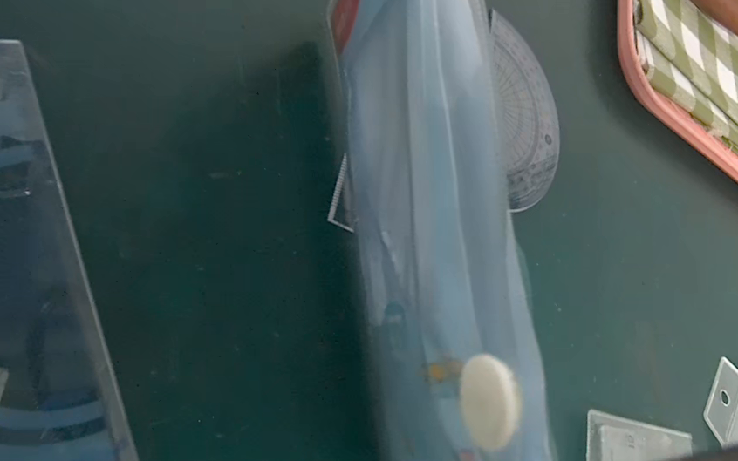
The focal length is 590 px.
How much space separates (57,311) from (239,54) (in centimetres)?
8.0

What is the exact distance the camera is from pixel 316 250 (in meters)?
0.18

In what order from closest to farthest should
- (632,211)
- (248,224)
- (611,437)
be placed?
(248,224) → (611,437) → (632,211)

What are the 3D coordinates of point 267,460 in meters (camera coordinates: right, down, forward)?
(-0.024, 0.056, 0.164)

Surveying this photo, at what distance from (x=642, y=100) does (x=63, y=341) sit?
28.0cm

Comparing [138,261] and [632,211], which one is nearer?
[138,261]

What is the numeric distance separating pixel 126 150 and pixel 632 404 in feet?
0.71

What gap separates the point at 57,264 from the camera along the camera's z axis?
5.92 inches

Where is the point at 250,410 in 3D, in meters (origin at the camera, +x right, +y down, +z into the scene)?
(-0.028, 0.043, 0.164)

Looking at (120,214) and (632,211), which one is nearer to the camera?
(120,214)

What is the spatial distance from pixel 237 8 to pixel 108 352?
0.320 ft

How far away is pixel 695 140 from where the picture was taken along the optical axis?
315 millimetres

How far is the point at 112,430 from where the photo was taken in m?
0.15

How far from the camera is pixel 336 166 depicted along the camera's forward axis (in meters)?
0.19

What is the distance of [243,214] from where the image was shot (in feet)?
0.57

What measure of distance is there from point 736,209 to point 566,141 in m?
0.18

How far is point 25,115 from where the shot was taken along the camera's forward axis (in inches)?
6.04

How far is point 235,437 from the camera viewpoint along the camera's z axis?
161 millimetres

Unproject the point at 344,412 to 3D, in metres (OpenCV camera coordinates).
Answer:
(-0.005, 0.049, 0.177)

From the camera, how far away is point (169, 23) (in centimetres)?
17.6

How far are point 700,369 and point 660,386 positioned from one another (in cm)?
4.3

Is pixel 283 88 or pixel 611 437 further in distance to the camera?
pixel 611 437

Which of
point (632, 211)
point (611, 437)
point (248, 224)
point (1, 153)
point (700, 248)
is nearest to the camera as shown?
point (1, 153)
